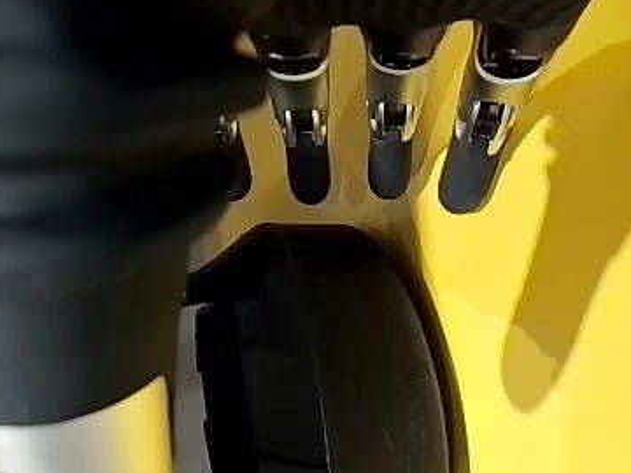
Tell me how far into the scene pixel column 432, row 249 sits, measured from the camera. Give it in millimeters.
206 mm.
If I'm looking through this camera, how far away is pixel column 517, row 18 in millimeters?
92 mm.
Measure pixel column 432, row 249 to pixel column 32, row 309, straight line. Give it in millimeters.
166 mm.
In this picture, how far from the camera is pixel column 25, row 305 in millimeters?
56 mm.
From where this photo was taken, how far away is pixel column 419, row 62 in millimeters?
129 mm.
What's the distance to pixel column 2, row 389 from the camera position in millimeters?
62 mm.
Let me know the depth of pixel column 32, row 309. Give it in millimeters.
56 mm.
